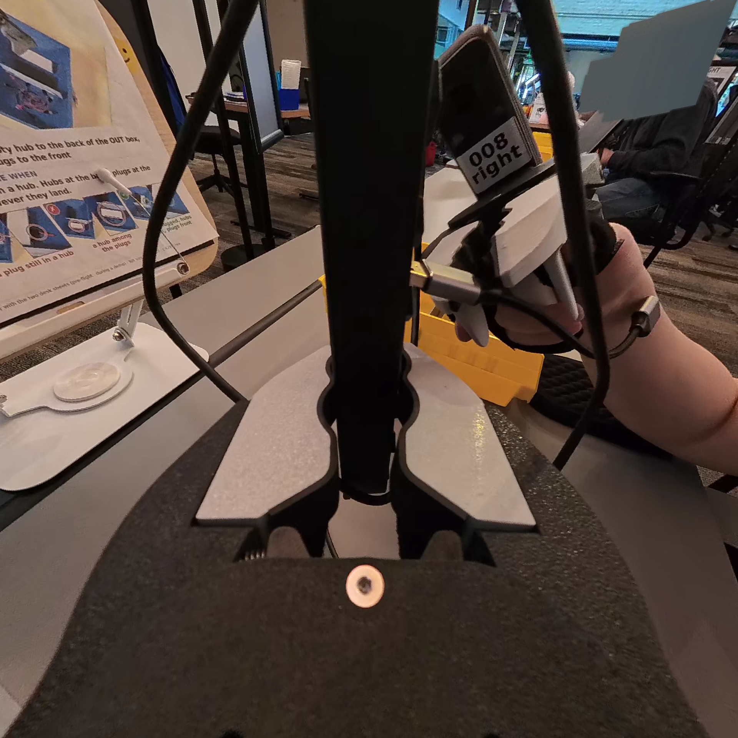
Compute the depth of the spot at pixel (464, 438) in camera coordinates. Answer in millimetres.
Somewhere near 82 millimetres.
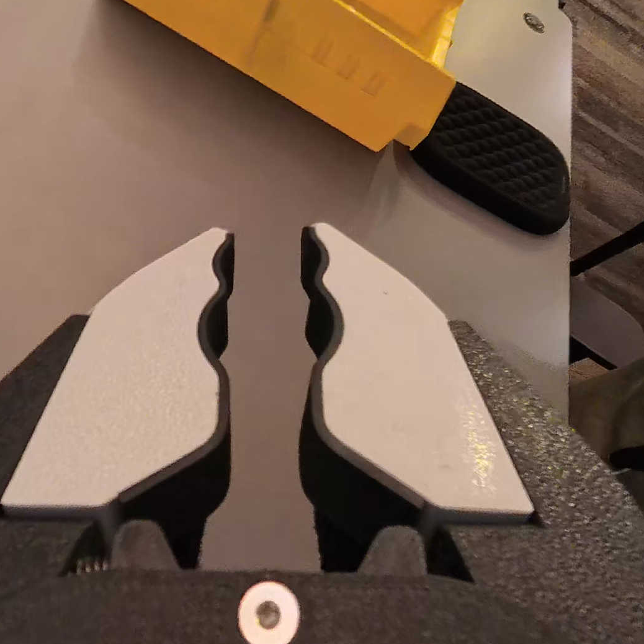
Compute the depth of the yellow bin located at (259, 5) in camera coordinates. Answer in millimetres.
Somewhere near 327 millimetres.
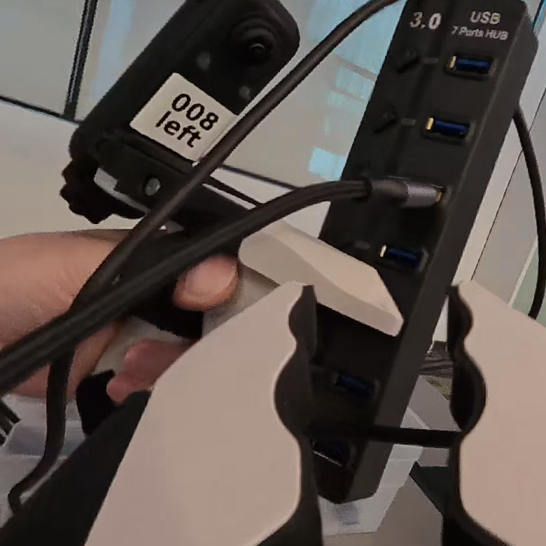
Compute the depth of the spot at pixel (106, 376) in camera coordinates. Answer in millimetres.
Somewhere near 241 millimetres.
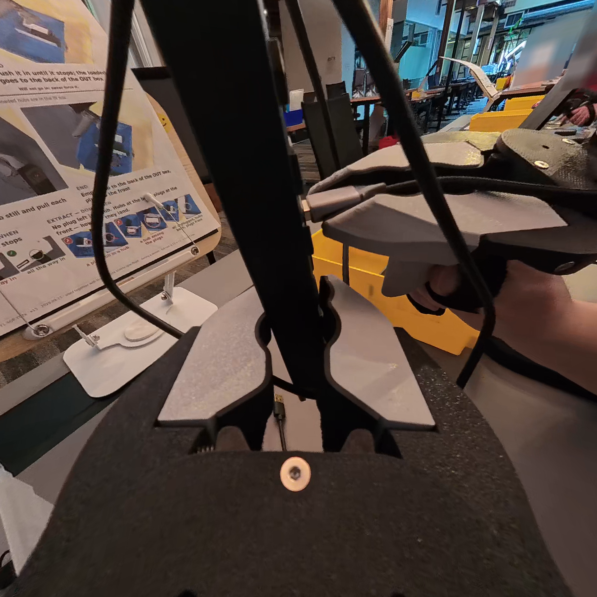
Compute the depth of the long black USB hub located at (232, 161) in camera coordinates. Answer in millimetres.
Somewhere near 62 millimetres.
